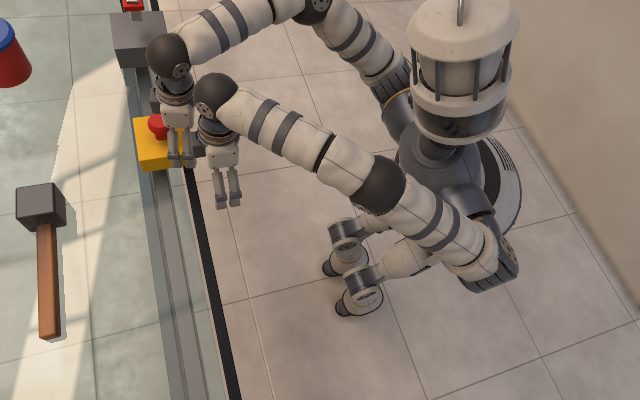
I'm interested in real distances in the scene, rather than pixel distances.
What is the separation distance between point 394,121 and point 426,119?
212mm

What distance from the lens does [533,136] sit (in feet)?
7.414

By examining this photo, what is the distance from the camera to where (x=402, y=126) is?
84.1 cm

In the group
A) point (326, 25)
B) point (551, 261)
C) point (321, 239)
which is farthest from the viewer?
point (551, 261)

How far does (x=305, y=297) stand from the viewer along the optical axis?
1622 millimetres

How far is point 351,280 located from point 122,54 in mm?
863

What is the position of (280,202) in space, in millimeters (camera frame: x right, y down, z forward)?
(-175, 11, 1800)

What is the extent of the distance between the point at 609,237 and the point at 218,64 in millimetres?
2116

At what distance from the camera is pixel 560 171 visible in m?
2.140

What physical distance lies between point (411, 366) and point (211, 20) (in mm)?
1420

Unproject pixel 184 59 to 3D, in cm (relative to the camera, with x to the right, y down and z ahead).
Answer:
(-20.6, -21.4, 61.9)

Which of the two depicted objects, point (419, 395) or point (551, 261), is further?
point (551, 261)

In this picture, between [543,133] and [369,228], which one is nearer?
[369,228]

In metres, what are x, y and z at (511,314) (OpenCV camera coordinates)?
(0.827, 0.494, 1.756)

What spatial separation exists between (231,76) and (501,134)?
149.5 centimetres

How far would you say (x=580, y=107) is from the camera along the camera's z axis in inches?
77.52

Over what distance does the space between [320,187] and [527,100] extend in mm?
1304

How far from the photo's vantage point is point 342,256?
1.427 meters

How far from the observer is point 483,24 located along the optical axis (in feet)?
1.681

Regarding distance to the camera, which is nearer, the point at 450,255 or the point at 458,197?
the point at 450,255

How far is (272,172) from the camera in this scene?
186.5cm

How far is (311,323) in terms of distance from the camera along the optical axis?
1.579 meters

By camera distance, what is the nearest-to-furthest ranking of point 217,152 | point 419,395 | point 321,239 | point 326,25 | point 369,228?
1. point 217,152
2. point 326,25
3. point 369,228
4. point 419,395
5. point 321,239
